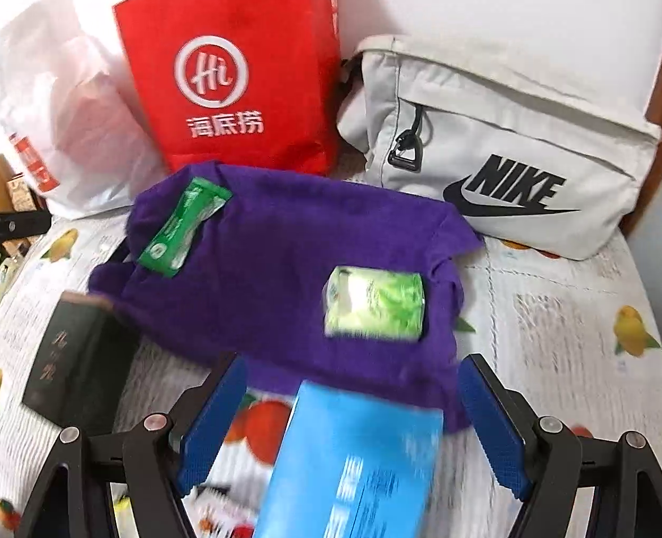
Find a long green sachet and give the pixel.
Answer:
(185, 228)

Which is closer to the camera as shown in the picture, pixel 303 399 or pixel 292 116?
pixel 303 399

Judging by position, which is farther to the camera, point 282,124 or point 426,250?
point 282,124

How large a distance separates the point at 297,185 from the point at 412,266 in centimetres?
15.0

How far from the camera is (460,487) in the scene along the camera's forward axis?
0.18 m

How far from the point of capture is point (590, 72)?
0.28 meters

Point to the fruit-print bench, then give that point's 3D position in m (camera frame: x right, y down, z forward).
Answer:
(558, 334), at (0.207, 0.060, 0.242)

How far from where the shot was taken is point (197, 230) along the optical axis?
339 mm

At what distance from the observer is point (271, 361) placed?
0.810 feet

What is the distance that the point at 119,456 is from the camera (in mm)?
60

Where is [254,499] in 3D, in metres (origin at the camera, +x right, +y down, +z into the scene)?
(-0.057, 0.162, 0.185)

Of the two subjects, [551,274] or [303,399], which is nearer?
[303,399]

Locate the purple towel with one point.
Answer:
(283, 270)

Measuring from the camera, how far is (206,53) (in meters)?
0.26

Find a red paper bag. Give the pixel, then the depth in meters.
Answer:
(235, 69), 0.272 meters

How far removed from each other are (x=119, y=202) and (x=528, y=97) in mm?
491

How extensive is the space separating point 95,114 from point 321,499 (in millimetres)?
449

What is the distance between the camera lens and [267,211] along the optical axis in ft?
1.16

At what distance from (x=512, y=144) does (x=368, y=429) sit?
0.25m

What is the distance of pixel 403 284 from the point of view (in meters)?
0.26

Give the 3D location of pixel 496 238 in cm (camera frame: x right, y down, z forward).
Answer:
(17.9, -3.4, 32.1)

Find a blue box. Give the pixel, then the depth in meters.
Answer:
(346,493), 0.139 meters

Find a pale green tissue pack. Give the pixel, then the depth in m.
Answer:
(373, 302), 0.251 m
